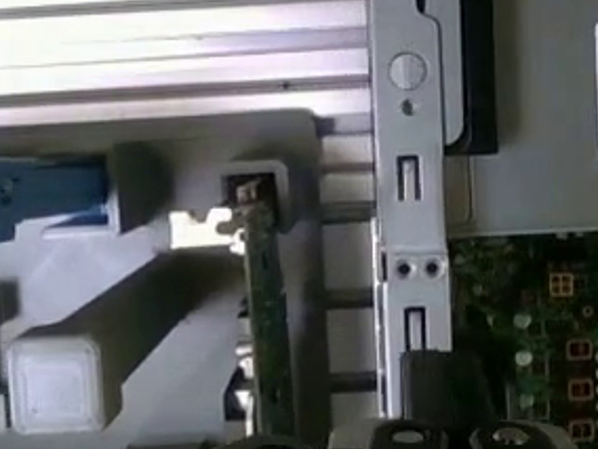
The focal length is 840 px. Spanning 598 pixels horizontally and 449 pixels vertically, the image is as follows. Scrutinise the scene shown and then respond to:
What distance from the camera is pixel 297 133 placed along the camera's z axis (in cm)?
37.6

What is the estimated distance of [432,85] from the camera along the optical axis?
203 mm

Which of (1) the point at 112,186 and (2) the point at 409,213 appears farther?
(1) the point at 112,186

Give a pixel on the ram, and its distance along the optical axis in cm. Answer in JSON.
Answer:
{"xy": [266, 308], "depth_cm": 32.8}

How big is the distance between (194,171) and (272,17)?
0.078 m

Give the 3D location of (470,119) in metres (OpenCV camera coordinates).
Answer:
(0.043, -0.026, 0.205)

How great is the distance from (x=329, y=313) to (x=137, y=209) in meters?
0.098

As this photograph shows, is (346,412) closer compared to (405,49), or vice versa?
(405,49)

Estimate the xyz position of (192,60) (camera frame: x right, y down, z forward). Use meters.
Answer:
(-0.048, -0.075, 0.379)

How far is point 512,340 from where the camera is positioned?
367mm

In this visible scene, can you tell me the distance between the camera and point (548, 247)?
358 mm

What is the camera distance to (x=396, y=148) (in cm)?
20.5

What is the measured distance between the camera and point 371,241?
381 millimetres

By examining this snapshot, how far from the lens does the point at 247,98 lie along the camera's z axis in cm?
37.9

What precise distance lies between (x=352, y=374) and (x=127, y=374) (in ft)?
0.447

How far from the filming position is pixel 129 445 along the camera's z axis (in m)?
0.397

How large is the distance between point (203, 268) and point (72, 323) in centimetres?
12.6

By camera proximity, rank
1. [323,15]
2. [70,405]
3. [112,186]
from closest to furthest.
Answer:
[70,405] → [112,186] → [323,15]
